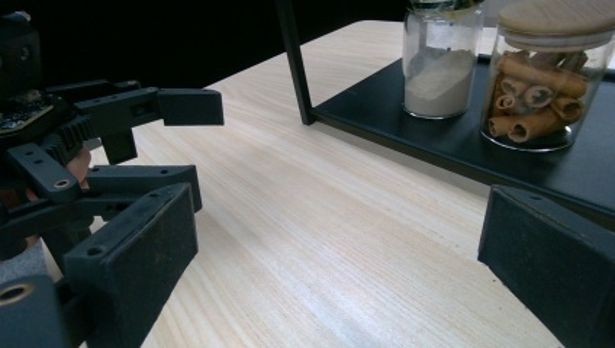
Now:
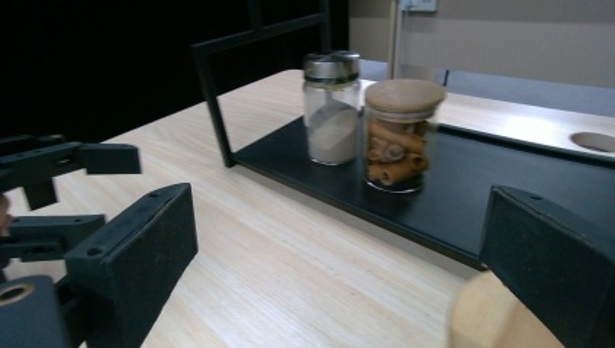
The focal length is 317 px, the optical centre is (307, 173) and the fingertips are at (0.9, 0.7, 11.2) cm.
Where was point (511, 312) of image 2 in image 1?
out of view
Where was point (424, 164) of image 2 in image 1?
[579, 113]
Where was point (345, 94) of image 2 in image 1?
[461, 27]
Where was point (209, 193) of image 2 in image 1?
[289, 153]
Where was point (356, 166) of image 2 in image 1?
[467, 120]
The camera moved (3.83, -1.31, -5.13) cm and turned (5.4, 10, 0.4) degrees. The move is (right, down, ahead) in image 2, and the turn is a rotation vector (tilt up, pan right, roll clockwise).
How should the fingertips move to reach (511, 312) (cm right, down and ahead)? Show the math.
In image 1: out of view, so can't triangulate
Estimated depth ~ 12.4 cm
Right of the camera = (x - centre x) * depth / focal length = (511 - 307) * 12.4 / 317 = 8.0 cm
Down from the camera = (y - centre y) * depth / focal length = (312 - 173) * 12.4 / 317 = 5.4 cm
Offset = (right, down, depth) - fingertips = (8.0, 5.4, 12.4) - (0.9, 0.7, 11.2) = (7.1, 4.7, 1.2) cm
If I closed now, would that point be between the fingertips? no
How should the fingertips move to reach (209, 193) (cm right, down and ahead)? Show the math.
In image 1: (289, 153)
Lens distortion: small
Without the rotation = (289, 153) rotated by (-5.4, -10, -0.4) degrees = (232, 183)
Shift in x = 232 - 209 = 23 px
Pixels from centre = 232 - 307 = -75 px
Depth = (focal length * move right - pixels from centre * move ahead) / shift = (317 * 3.83 - (-75) * (-5.13)) / 23 = (1214.11 - 384.75) / 23 = 829.36 / 23 = 36.1 cm
Right of the camera = (x - centre x) * depth / focal length = (209 - 307) * 36.1 / 317 = -11.2 cm
Down from the camera = (y - centre y) * depth / focal length = (193 - 173) * 36.1 / 317 = 2.3 cm
Offset = (right, down, depth) - fingertips = (-11.2, 2.3, 36.1) - (0.9, 0.7, 11.2) = (-12.1, 1.6, 24.9) cm
If I closed now, would that point be between the fingertips? no
